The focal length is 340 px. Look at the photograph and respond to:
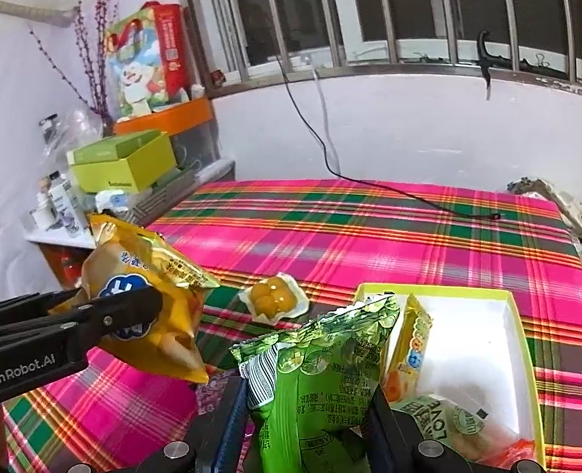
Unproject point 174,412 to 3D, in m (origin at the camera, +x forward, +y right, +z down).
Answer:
(0.261, -0.109, 0.156)

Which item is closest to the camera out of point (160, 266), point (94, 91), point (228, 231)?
point (160, 266)

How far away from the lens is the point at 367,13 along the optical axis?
2.312 ft

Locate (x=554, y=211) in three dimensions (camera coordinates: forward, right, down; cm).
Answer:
(44.8, 45.0, -6.8)

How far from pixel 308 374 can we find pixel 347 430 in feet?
0.076

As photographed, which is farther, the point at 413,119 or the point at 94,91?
the point at 94,91

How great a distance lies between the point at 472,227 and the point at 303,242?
0.822 feet

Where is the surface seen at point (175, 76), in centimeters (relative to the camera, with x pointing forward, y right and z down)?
(83.8, -32.2, -46.6)

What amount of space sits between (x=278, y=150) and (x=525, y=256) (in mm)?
729

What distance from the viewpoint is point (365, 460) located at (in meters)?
0.089

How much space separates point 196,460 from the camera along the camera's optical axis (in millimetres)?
66

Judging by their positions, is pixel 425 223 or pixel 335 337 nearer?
pixel 335 337

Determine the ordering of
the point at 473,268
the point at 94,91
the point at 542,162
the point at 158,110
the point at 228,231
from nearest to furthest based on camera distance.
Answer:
the point at 473,268 < the point at 228,231 < the point at 542,162 < the point at 158,110 < the point at 94,91

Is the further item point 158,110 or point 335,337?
point 158,110

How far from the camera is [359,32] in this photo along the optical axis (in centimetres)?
74.3

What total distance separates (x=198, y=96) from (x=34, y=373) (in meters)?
0.950

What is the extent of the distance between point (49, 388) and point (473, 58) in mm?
1002

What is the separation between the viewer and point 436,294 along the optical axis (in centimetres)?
29.2

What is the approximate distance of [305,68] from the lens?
0.813m

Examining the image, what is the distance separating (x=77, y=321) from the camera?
0.124m

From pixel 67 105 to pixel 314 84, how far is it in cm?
89.0

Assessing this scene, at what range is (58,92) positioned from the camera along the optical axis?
0.990 m

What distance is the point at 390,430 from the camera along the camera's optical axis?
76 millimetres
